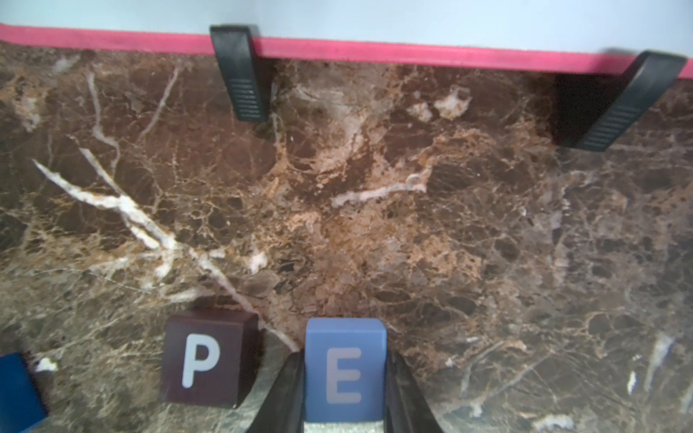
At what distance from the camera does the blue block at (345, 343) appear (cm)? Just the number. 8.6
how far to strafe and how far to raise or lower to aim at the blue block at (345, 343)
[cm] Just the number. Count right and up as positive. +0.0, +1.4
